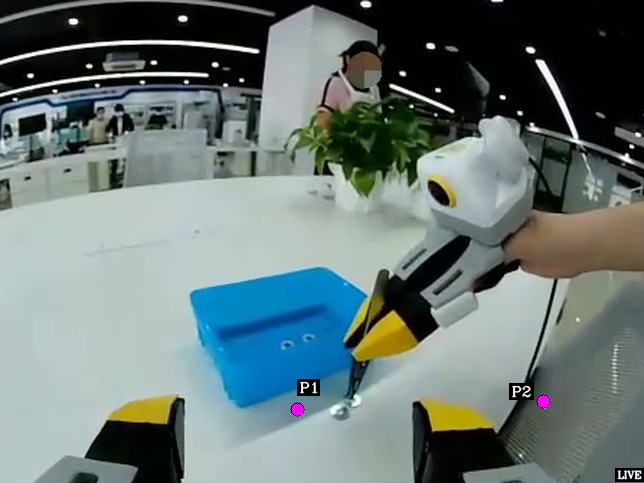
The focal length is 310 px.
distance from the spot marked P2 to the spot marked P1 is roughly twenty-seven centimetres
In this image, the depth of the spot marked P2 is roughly twenty-three centimetres.
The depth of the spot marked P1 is twenty-three centimetres.
